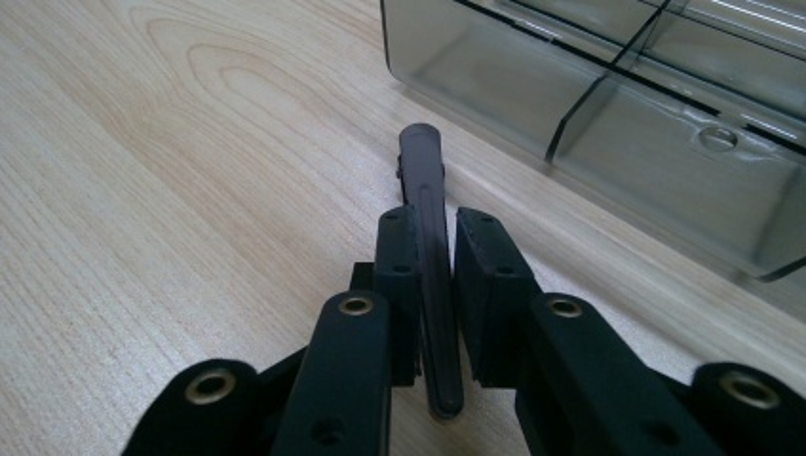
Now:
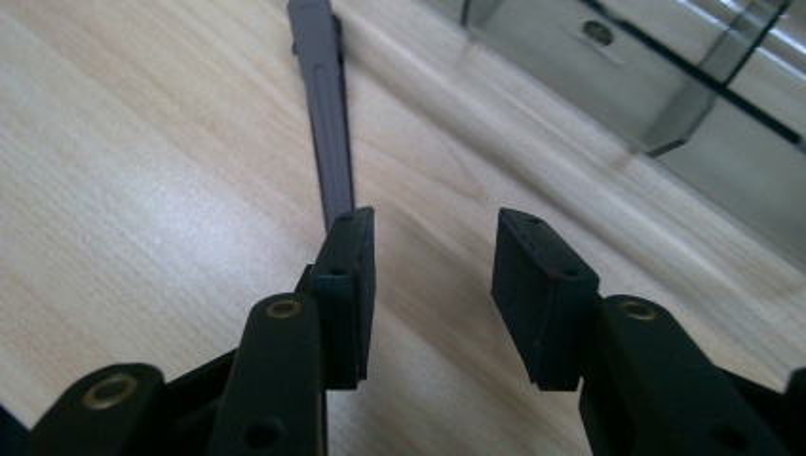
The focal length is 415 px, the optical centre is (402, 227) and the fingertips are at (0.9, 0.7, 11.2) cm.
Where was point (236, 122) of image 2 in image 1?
[310, 236]
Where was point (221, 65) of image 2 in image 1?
[304, 186]
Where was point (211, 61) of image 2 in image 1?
[295, 182]
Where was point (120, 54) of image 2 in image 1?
[206, 171]
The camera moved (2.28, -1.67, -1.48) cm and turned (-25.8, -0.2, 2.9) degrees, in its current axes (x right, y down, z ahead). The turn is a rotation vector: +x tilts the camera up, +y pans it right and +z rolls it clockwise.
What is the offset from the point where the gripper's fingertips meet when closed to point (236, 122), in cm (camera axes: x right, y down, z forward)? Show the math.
Match in image 1: (310, 236)
Lens distortion: small
With the camera's turn undone = (310, 236) rotated by (25.8, 0.2, -2.9) degrees = (298, 43)
Disparity in y = 43 − 122 = -79 px
Pixels from centre = 43 − 227 = -184 px
Depth = (focal length × move down − pixels from centre × move ahead) ÷ disparity = (415 × (-1.67) − (-184) × (-1.48)) ÷ (-79) = (-693.05 − 272.32) ÷ (-79) = -965.37 ÷ (-79) = 12.2 cm
Right of the camera = (x − centre x) × depth ÷ focal length = (236 − 402) × 12.2 ÷ 415 = -4.9 cm
Down from the camera = (y − centre y) × depth ÷ focal length = (122 − 227) × 12.2 ÷ 415 = -3.1 cm
From the fingertips = (right, down, depth) − fingertips = (-4.9, -3.1, 12.2) − (0.9, 0.7, 11.2) = (-5.8, -3.8, 1.0) cm
Is that point where the fingertips would close? no
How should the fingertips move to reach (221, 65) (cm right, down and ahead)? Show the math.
Match in image 1: (304, 186)
Lens distortion: small
With the camera's turn undone = (304, 186) rotated by (25.8, 0.2, -2.9) degrees = (282, -20)
Disparity in y = -20 − 65 = -85 px
Pixels from centre = -20 − 227 = -247 px
Depth = (focal length × move down − pixels from centre × move ahead) ÷ disparity = (415 × (-1.67) − (-247) × (-1.48)) ÷ (-85) = (-693.05 − 365.56) ÷ (-85) = -1058.61 ÷ (-85) = 12.5 cm
Right of the camera = (x − centre x) × depth ÷ focal length = (221 − 402) × 12.5 ÷ 415 = -5.5 cm
Down from the camera = (y − centre y) × depth ÷ focal length = (65 − 227) × 12.5 ÷ 415 = -4.9 cm
From the fingertips = (right, down, depth) − fingertips = (-5.5, -4.9, 12.5) − (0.9, 0.7, 11.2) = (-6.4, -5.6, 1.3) cm
Is that point where the fingertips would close? no
